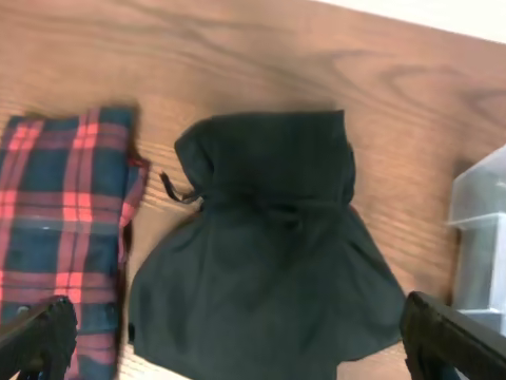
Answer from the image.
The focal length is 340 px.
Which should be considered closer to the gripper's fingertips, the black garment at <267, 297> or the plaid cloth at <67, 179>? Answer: black garment
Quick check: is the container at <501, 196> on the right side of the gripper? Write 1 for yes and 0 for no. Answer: 1
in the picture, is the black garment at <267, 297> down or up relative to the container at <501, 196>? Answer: down
